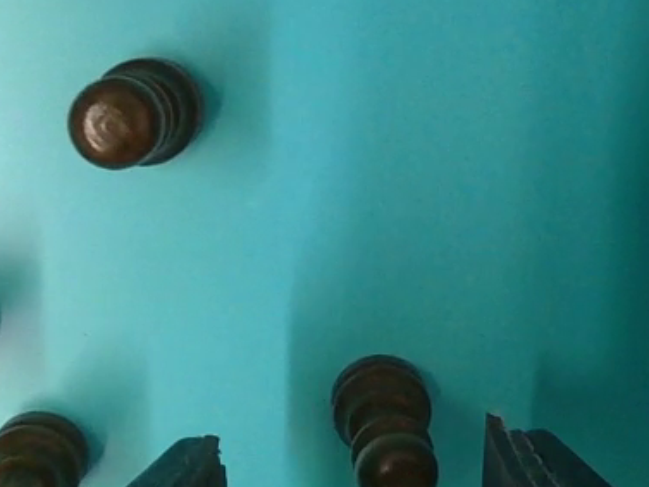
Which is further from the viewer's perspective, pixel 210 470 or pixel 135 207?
pixel 135 207

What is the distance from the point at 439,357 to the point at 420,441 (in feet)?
0.071

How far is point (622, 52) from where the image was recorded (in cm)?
11.2

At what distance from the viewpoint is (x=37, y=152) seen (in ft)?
0.364

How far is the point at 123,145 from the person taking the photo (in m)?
0.086

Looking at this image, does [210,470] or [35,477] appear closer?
[210,470]

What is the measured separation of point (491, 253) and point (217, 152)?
4.6 centimetres

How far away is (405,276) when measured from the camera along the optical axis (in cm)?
11.8

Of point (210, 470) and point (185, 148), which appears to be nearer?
point (210, 470)

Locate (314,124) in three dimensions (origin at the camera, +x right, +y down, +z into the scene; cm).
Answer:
(-0.1, -1.8, 11.2)

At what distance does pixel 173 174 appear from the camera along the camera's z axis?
0.113 metres

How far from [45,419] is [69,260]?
26 mm

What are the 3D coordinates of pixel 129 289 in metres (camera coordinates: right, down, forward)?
(-0.030, 0.007, 0.117)

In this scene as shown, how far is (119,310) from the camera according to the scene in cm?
11.7

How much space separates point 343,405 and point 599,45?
0.069 metres

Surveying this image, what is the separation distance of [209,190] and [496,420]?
0.058m

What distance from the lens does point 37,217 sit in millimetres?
113

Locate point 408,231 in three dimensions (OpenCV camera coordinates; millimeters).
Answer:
(13, -2, 117)

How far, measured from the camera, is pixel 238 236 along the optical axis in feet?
0.379

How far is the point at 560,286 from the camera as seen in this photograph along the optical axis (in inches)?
4.73

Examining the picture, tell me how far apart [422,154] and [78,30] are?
5.4 cm
